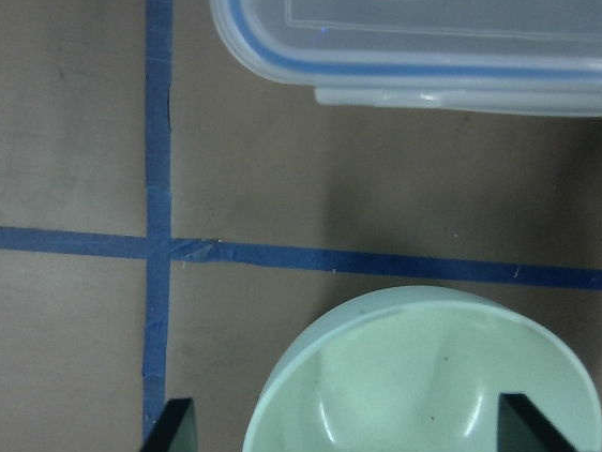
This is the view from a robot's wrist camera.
Can you tell how far point <495, 174> is from the camera?
Answer: about 21.1cm
Is point <329, 362> or is point <341, 314> the farther one from the camera?
Answer: point <329, 362>
How far does point <17, 437> lie from the point of view of this shot?
Answer: about 23.7cm
Work out how far point <570, 4> is from the camera's viewpoint.
Answer: about 18.8cm
How far is point <595, 12> from where the picture was taken?
Answer: about 18.8cm
